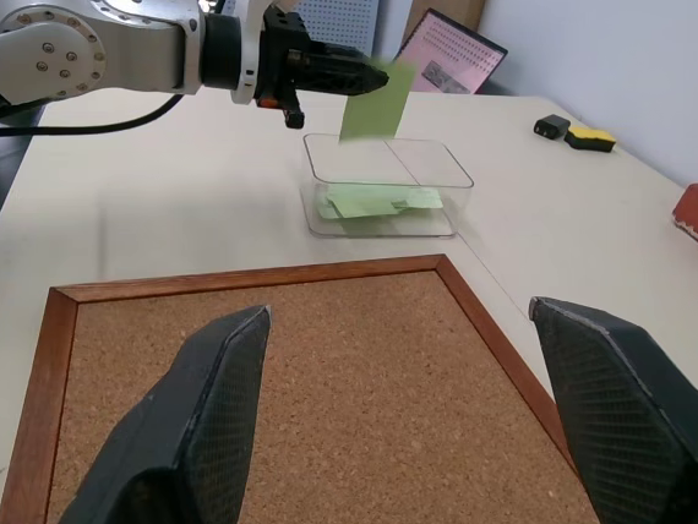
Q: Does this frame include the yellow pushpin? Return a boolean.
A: false
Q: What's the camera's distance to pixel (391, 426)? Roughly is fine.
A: 29 centimeters
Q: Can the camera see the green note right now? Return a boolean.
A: true
